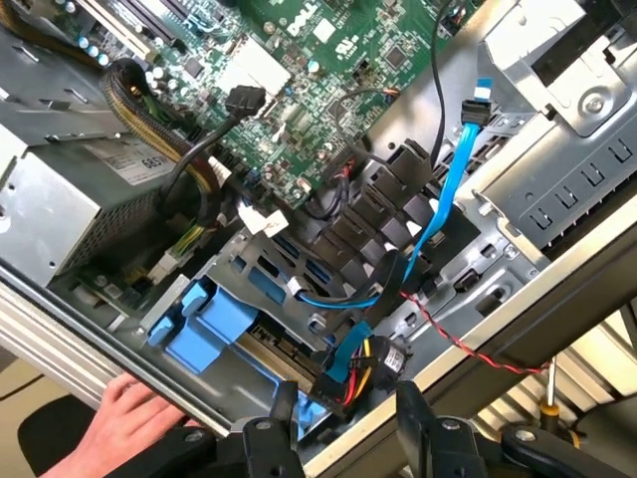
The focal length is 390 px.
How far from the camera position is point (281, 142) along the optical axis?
32.6 cm

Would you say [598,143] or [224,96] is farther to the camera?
[224,96]

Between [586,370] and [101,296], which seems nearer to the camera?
[101,296]

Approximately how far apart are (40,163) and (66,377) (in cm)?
36.1

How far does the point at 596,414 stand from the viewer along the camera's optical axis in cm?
41.9

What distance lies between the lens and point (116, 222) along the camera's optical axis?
236 millimetres

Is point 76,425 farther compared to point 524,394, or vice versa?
point 76,425

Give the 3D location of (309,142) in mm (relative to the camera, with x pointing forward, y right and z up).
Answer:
(324, -7, 83)

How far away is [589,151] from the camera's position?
0.769 ft

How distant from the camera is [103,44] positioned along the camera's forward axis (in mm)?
308

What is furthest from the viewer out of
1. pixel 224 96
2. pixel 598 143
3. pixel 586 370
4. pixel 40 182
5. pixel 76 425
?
pixel 76 425

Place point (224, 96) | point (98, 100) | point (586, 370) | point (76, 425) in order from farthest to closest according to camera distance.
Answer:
point (76, 425)
point (586, 370)
point (224, 96)
point (98, 100)

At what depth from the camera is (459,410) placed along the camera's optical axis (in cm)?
21.5

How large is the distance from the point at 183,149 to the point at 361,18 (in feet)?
0.54

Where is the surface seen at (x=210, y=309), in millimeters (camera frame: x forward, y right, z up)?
(221, -61, -37)

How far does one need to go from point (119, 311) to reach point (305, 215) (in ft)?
0.58

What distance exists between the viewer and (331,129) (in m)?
0.32

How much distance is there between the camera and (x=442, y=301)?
26.1 centimetres

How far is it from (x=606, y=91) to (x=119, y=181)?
288 millimetres

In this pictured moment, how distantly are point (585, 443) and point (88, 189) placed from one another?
0.54 meters

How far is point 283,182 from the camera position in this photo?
0.34m

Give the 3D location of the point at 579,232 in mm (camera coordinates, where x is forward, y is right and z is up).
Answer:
(247, 167, 7)
